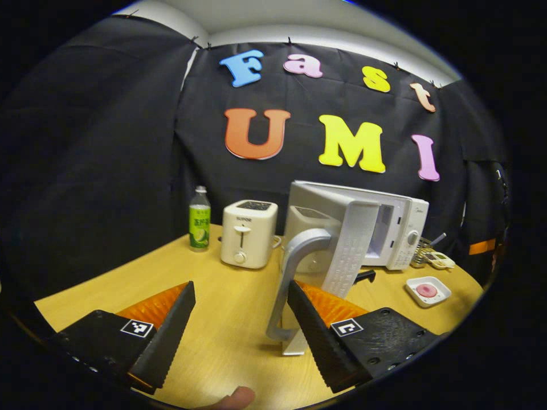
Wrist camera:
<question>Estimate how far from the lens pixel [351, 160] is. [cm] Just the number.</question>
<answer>84.2</answer>
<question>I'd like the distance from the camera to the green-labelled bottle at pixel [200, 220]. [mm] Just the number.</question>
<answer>458</answer>
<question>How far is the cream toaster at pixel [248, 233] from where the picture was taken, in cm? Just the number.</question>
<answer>40.6</answer>
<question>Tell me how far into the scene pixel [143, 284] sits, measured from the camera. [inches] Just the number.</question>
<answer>10.8</answer>
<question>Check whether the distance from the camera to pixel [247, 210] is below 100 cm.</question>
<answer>Yes</answer>
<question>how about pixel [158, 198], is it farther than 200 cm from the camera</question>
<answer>No</answer>
